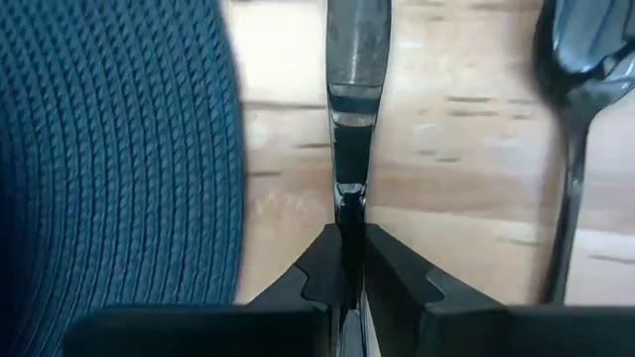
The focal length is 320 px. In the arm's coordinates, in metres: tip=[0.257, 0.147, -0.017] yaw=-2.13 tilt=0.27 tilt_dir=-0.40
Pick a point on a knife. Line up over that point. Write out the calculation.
Knife: at (356, 59)
Going straight down, the gripper lands at: (348, 233)
Error right in the image ≈ 0.002 m
Error up in the image ≈ 0.058 m
Image right, in the arm's axes = (cos(yaw), sin(yaw)) = (cos(-2.13), sin(-2.13)) = (-0.531, -0.848)
Image up, in the arm's axes = (-sin(yaw), cos(yaw)) = (0.848, -0.531)
Move = error right × image right + error up × image up = 0.002 × (-0.531, -0.848) + 0.058 × (0.848, -0.531) = (0.048, -0.032) m
Goal = tip + move = (0.257, 0.147) + (0.048, -0.032) = (0.305, 0.115) m
Distance to move = √(0.048² + (-0.032)²) = 0.058 m
Lined up before the move (within 0.02 m)? 0.058 ≥ 0.02, so no
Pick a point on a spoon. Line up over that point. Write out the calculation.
Spoon: at (585, 90)
Going straight down, the gripper lands at: (348, 233)
Error right in the image ≈ 0.070 m
Error up in the image ≈ 0.047 m
Image right, in the arm's axes = (cos(yaw), sin(yaw)) = (cos(-2.13), sin(-2.13)) = (-0.531, -0.848)
Image up, in the arm's axes = (-sin(yaw), cos(yaw)) = (0.848, -0.531)
Move = error right × image right + error up × image up = 0.070 × (-0.531, -0.848) + 0.047 × (0.848, -0.531) = (0.003, -0.084) m
Goal = tip + move = (0.257, 0.147) + (0.003, -0.084) = (0.260, 0.063) m
Distance to move = √(0.003² + (-0.084)²) = 0.084 m
Lined up before the move (within 0.02 m)? 0.084 ≥ 0.02, so no
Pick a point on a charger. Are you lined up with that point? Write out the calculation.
Charger: at (110, 149)
Going straight down, the gripper lands at: (348, 233)
Error right in the image ≈ -0.085 m
Error up in the image ≈ 0.029 m
Image right, in the arm's axes = (cos(yaw), sin(yaw)) = (cos(-2.13), sin(-2.13)) = (-0.531, -0.848)
Image up, in the arm's axes = (-sin(yaw), cos(yaw)) = (0.848, -0.531)
Move = error right × image right + error up × image up = -0.085 × (-0.531, -0.848) + 0.029 × (0.848, -0.531) = (0.070, 0.057) m
Goal = tip + move = (0.257, 0.147) + (0.070, 0.057) = (0.327, 0.204) m
Distance to move = √(0.070² + 0.057²) = 0.090 m
Lined up (within 0.02 m)? 0.090 ≥ 0.02, so no
